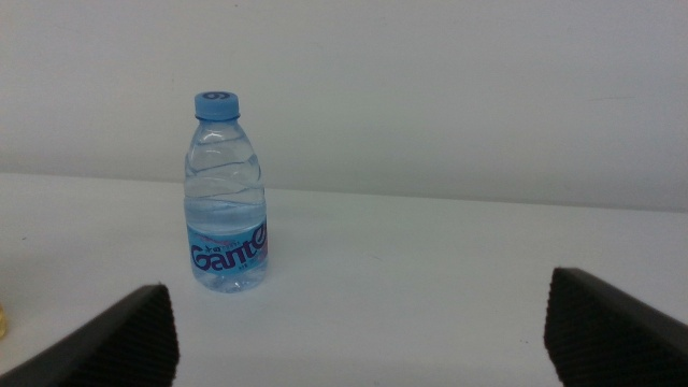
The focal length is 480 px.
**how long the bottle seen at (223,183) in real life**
It's about 17.1 cm long.

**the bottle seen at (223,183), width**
Close to 6.4 cm.

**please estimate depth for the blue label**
That's 40.7 cm.

